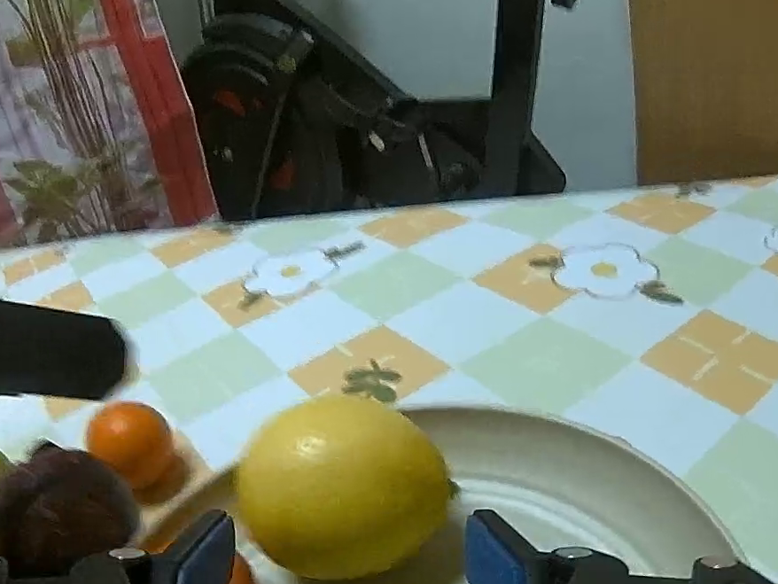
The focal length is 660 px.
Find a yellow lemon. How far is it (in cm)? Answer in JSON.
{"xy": [343, 486], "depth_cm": 18.0}
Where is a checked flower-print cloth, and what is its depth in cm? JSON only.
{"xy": [703, 327], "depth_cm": 27.3}
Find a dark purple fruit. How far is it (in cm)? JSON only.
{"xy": [55, 507], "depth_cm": 19.3}
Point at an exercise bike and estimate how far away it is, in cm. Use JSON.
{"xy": [348, 113], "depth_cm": 84.0}
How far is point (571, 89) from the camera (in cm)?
107.3
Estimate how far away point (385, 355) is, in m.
0.307
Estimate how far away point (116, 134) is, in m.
1.060
